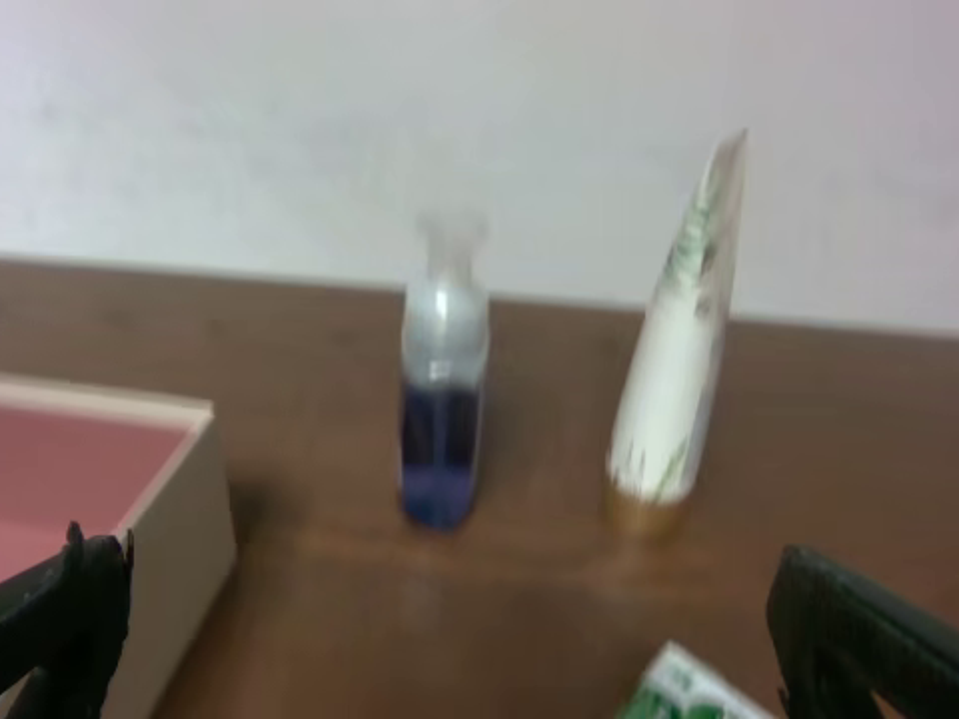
Tell me whether the green packet at (682,688) sits left of the fingers.
No

how far in front of the tool tip is the green packet at (682,688), along the approach
Answer in a sentence.
Along where the gripper points, the separation between its tips and the green packet at (682,688) is 10.2 cm.

Could you estimate how far the blue bottle at (444,380) is from the fingertips of the gripper? Reply in plain English.
Straight-line range from the fingertips to the blue bottle at (444,380): 21.8 cm.

What lateral correction lines the TCP up with the white tube at (676,342)? Answer in a sentence.
To be in line with the white tube at (676,342), the fingertips should slide 10.6 cm to the right.

How far must the end effector move forward until its tips are level with the white tube at (676,342)? Answer in a sentence.
Only counting the approach direction, the white tube at (676,342) is forward of the fingertip plane by 20.8 cm.

